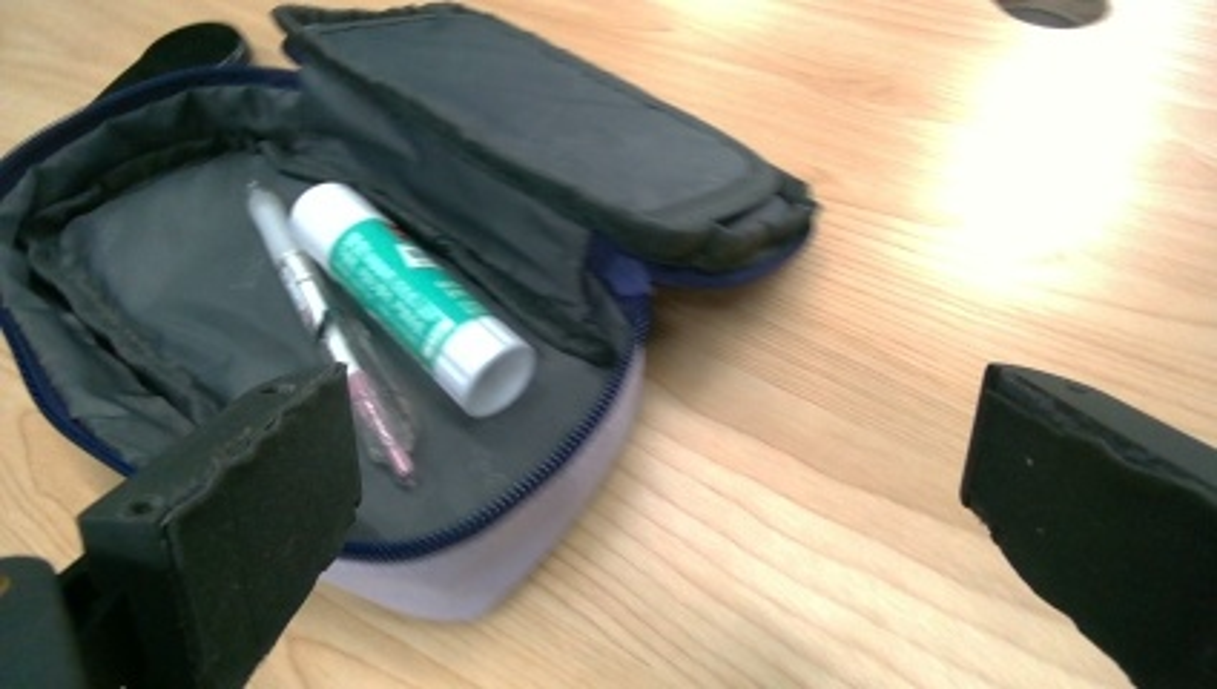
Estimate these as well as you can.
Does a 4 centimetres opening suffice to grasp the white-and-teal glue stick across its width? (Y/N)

Y

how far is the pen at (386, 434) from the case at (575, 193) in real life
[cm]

8.7 centimetres

